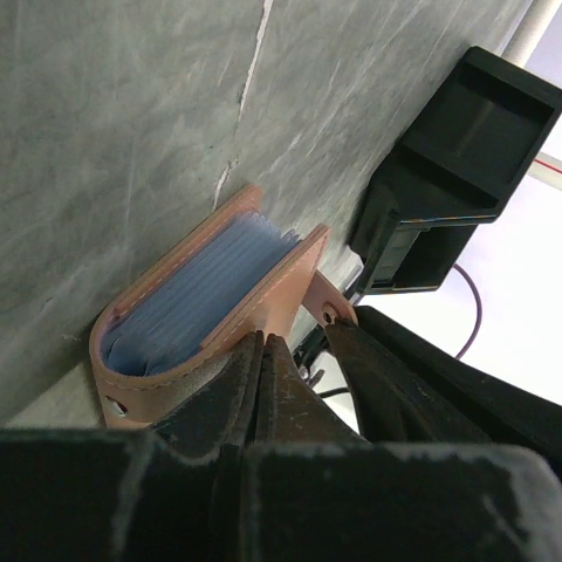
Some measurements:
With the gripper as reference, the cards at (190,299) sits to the left.
